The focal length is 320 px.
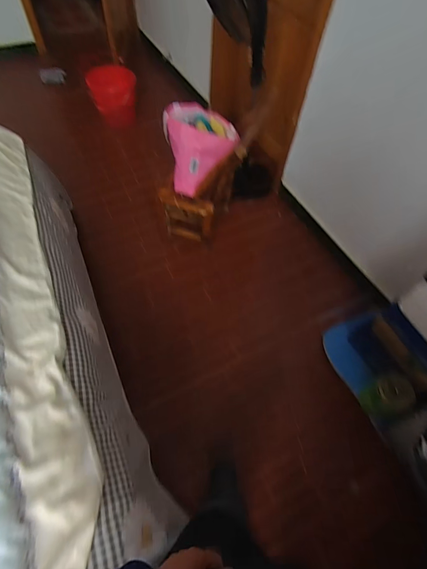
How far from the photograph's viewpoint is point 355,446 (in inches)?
44.27

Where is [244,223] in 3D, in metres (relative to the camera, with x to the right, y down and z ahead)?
(0.167, -0.330, 1.713)

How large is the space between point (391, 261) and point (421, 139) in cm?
47.4

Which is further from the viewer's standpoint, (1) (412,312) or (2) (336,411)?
(2) (336,411)

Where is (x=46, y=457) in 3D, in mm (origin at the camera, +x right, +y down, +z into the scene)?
(-333, 345, 631)

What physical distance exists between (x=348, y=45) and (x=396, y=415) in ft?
4.399

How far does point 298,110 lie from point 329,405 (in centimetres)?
135.1

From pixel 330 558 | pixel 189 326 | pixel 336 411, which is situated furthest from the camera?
pixel 189 326

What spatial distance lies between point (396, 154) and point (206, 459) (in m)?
1.337

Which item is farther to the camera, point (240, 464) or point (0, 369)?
point (240, 464)

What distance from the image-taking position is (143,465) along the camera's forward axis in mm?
851

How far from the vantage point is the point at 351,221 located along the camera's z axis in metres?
1.473

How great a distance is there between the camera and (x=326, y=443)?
1.150m

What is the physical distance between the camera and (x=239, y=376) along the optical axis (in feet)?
4.319

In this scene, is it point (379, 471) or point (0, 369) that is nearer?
point (0, 369)

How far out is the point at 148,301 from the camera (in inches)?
57.18

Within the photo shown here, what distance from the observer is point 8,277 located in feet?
2.750

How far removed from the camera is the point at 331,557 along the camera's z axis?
3.285ft

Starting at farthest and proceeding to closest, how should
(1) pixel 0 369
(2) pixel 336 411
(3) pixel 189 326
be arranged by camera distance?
(3) pixel 189 326 > (2) pixel 336 411 > (1) pixel 0 369

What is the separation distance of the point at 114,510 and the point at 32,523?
14.5 centimetres

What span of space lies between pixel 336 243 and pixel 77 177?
4.797 feet

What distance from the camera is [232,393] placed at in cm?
129.0

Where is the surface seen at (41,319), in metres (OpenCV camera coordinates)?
(-0.442, 0.089, 0.810)
